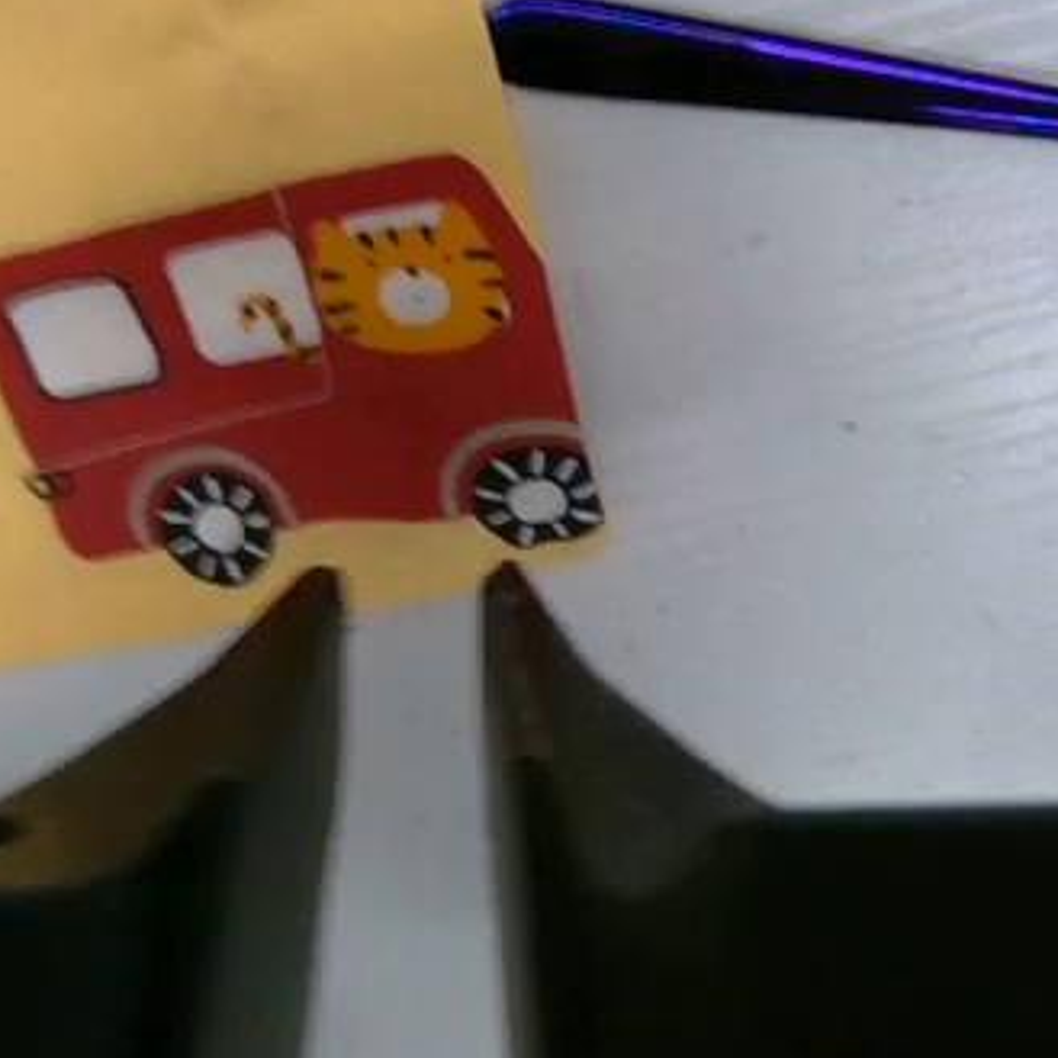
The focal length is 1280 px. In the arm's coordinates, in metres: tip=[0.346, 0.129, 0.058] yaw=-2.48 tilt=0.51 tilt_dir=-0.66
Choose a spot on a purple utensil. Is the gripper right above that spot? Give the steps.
Purple utensil: at (966, 85)
Spot straight below the gripper: (452, 478)
Gap right in the picture ≈ 0.062 m
Gap up in the picture ≈ 0.054 m
Picture right, in the arm's axes = (cos(yaw), sin(yaw)) = (cos(-2.48), sin(-2.48)) = (-0.789, -0.614)
Picture up, in the arm's axes = (-sin(yaw), cos(yaw)) = (0.614, -0.789)
Move = gap right × picture right + gap up × picture up = 0.062 × (-0.789, -0.614) + 0.054 × (0.614, -0.789) = (-0.016, -0.081) m
Goal = tip + move = (0.346, 0.129) + (-0.016, -0.081) = (0.330, 0.048) m
Distance to move = √((-0.016)² + (-0.081)²) = 0.083 m
Lined up (within 0.02 m)? 0.083 ≥ 0.02, so no
